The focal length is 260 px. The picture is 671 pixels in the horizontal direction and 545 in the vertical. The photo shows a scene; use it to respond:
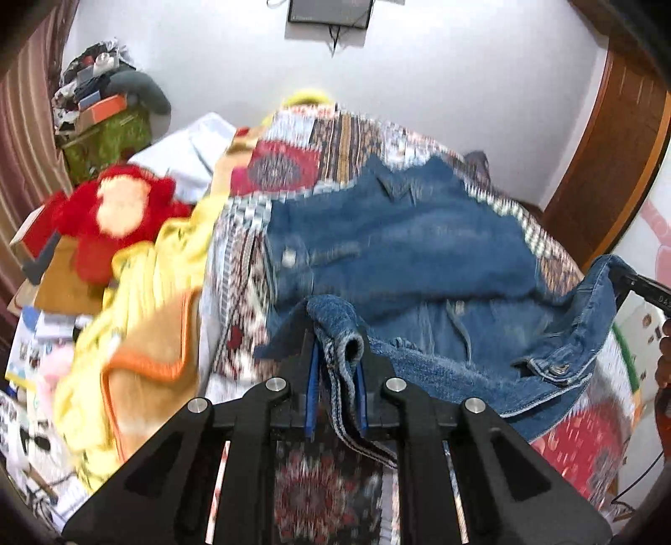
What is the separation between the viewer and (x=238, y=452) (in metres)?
0.05

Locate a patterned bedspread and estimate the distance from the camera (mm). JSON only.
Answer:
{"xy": [294, 168], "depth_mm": 525}

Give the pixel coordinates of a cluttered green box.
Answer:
[105, 138]

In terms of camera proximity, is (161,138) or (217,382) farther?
(161,138)

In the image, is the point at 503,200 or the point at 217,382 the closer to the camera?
the point at 217,382

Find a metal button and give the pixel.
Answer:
(558, 369)

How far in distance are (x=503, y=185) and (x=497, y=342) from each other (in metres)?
2.00

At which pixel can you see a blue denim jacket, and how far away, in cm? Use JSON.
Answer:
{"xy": [403, 247], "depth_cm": 34.1}

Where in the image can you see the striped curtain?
(25,138)

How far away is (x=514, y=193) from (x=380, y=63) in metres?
1.54

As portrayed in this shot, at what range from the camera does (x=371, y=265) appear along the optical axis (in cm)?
32.6

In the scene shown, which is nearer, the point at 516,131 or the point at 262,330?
the point at 262,330

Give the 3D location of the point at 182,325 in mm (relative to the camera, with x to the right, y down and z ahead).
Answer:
(-152, 55, 217)

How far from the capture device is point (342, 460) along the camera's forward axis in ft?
0.61

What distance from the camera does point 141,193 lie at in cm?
38.9

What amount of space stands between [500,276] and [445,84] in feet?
4.72

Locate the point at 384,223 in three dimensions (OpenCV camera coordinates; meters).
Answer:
(0.072, -0.070, 0.378)

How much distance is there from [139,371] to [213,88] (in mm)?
1549

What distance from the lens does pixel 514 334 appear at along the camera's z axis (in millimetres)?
278

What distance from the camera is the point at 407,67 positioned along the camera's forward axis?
1.08m

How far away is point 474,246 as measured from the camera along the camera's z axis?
0.35 m

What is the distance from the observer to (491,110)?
1.23m

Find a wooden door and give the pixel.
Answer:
(608, 159)
